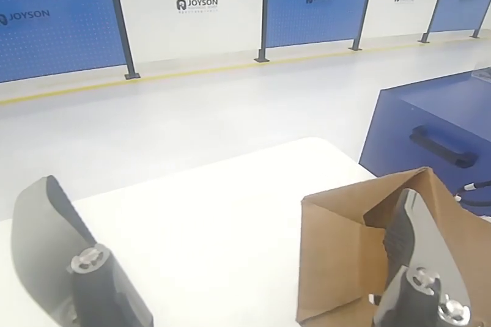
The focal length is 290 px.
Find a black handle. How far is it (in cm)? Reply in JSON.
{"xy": [465, 159], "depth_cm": 58.5}
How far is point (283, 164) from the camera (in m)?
0.726
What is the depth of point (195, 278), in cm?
47.1
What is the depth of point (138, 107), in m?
2.471
